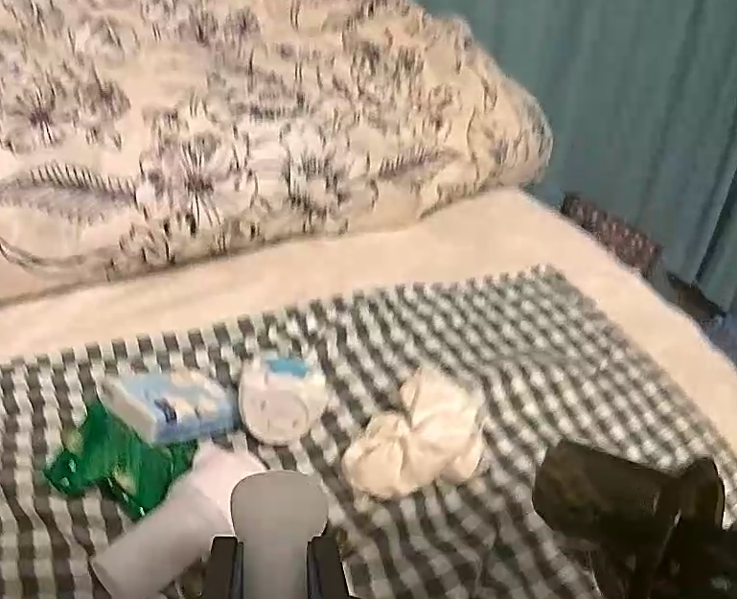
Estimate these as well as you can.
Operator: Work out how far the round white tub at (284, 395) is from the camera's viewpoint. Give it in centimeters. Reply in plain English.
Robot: The estimated depth of the round white tub at (284, 395) from the camera is 32.6 centimeters.
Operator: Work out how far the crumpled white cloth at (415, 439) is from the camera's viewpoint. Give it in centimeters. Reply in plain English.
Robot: The estimated depth of the crumpled white cloth at (415, 439) from the camera is 32.4 centimeters.
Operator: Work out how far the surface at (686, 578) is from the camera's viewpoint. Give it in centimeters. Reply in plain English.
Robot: The estimated depth of the surface at (686, 578) from the camera is 14.0 centimeters.
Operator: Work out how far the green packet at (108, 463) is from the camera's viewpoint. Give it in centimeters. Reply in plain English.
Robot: The estimated depth of the green packet at (108, 463) from the camera is 27.7 centimeters.
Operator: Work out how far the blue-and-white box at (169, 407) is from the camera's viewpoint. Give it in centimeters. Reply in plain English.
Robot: The estimated depth of the blue-and-white box at (169, 407) from the camera is 30.3 centimeters.
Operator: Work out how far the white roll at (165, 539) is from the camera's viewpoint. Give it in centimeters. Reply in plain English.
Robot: The estimated depth of the white roll at (165, 539) from the camera is 24.7 centimeters.
